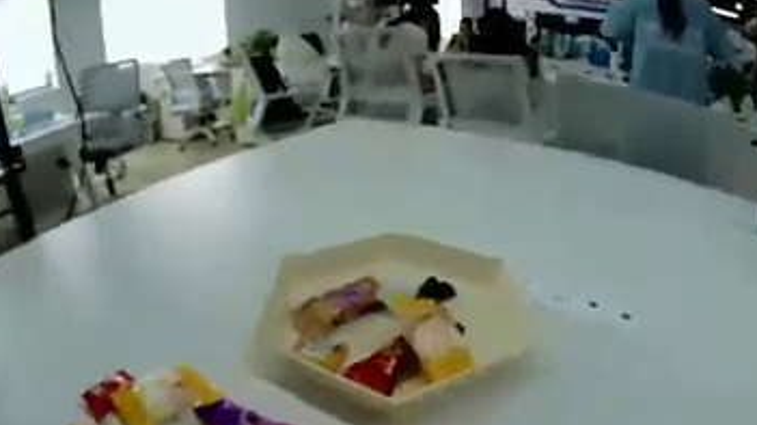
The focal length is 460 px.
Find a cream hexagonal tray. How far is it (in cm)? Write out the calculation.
Location: (488, 307)
Edge pixels: (272, 289), (516, 357)
Apparent size = sqrt((516 - 272)^2 + (357 - 289)^2) = 253 px
Actual size: about 19.7 cm
Depth = focal length * actual size / apparent size = 460 * 19.7 / 253 = 35.8 cm
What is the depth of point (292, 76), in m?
3.214
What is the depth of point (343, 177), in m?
0.697
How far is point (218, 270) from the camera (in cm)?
45.8
